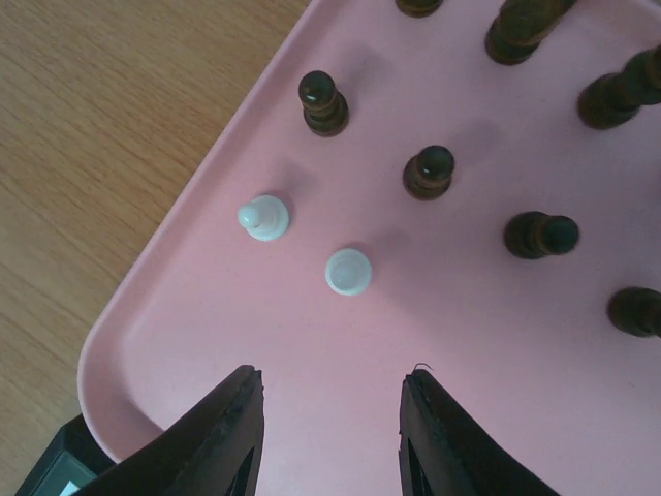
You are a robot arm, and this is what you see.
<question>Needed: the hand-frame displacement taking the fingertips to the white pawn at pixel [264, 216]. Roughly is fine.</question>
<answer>left: 2 cm, up: 2 cm, forward: 5 cm</answer>
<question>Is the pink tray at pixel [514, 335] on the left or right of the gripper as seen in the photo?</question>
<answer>right</answer>
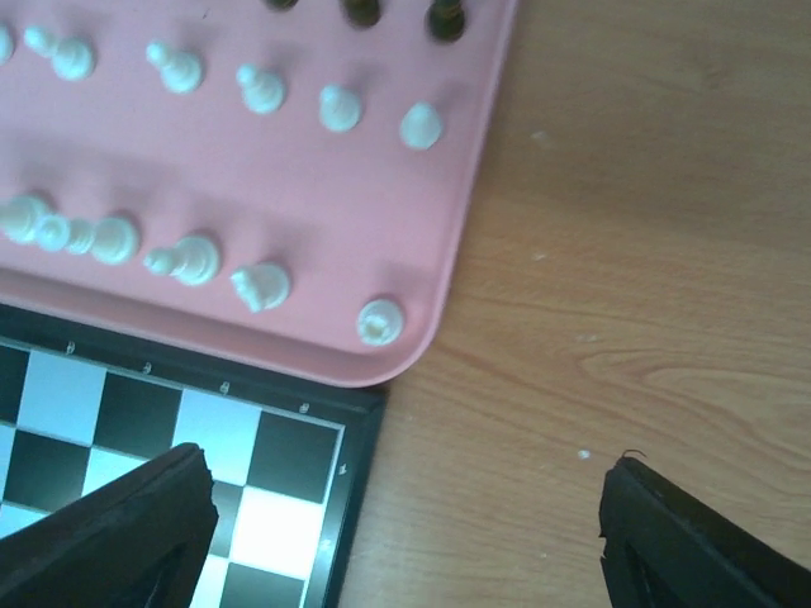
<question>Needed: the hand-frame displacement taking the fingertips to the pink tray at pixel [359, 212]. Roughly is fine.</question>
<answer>left: 2 cm, up: 2 cm, forward: 12 cm</answer>
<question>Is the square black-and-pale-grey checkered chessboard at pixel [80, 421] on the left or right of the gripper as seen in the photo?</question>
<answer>left</answer>
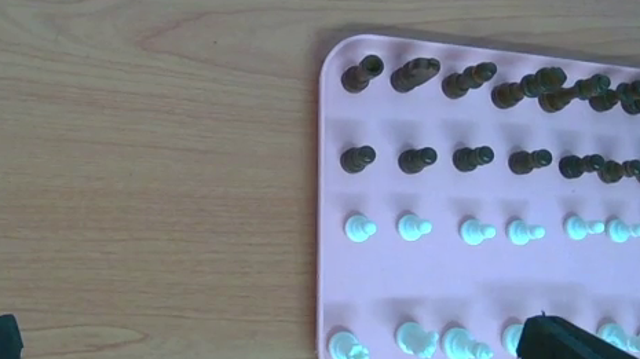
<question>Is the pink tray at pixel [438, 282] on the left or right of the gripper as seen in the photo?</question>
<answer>right</answer>
